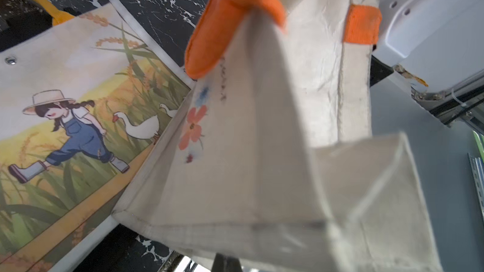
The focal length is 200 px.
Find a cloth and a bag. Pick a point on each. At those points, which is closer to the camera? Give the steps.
Cloth: at (85, 140), depth ≈ 24.6 cm
Bag: at (37, 174), depth ≈ 21.9 cm
Comparison: 21.9 < 24.6
Closer: bag
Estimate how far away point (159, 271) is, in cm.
23.4
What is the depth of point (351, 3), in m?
0.18
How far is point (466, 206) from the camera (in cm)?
40.5
